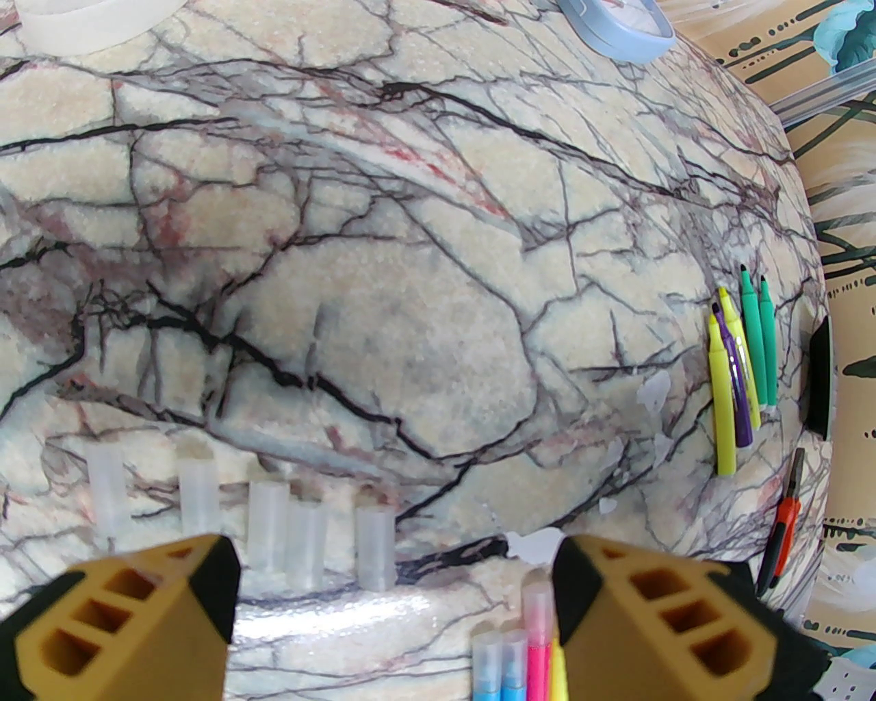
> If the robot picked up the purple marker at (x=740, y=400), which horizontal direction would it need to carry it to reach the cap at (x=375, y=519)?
Left
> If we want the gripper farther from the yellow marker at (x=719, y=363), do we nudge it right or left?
Left
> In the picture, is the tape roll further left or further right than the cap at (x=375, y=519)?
Left
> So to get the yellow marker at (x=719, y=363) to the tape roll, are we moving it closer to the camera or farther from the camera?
Closer
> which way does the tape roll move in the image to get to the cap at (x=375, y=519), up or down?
Down
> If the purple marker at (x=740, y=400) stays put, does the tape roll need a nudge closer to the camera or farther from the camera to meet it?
Farther
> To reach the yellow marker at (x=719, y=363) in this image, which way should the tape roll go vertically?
Down
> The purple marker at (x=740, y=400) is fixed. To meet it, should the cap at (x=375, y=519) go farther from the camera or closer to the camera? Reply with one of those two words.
Farther
